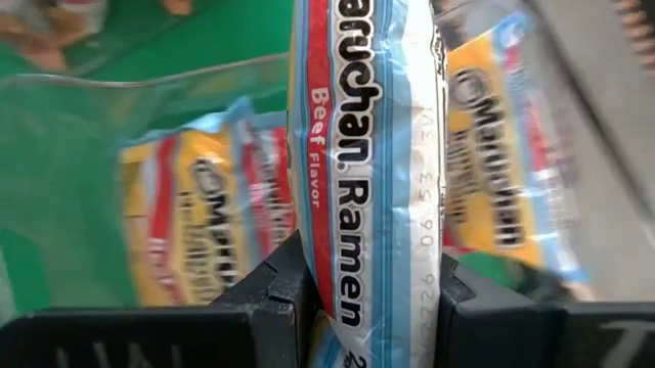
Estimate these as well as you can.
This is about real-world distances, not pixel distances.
The spot at pixel <82, 30> and the spot at pixel <316, 52> are 22.1 centimetres apart.
Along the camera's viewing axis, the spot at pixel <38, 285> is 20.7 centimetres out.
Between the spot at pixel <190, 261> and the spot at pixel <77, 217>, the distance is 11.0 centimetres.
In this photo, of the spot at pixel <82, 30> and the spot at pixel <294, 294>, the more distant one is the spot at pixel <82, 30>.
The distance from the camera to the spot at pixel <316, 52> is 6.6 centimetres.
The depth of the spot at pixel <190, 261> is 16.3 centimetres.
